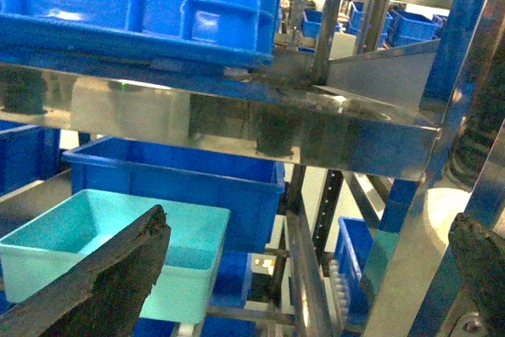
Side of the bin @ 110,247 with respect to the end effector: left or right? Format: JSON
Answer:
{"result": "left"}
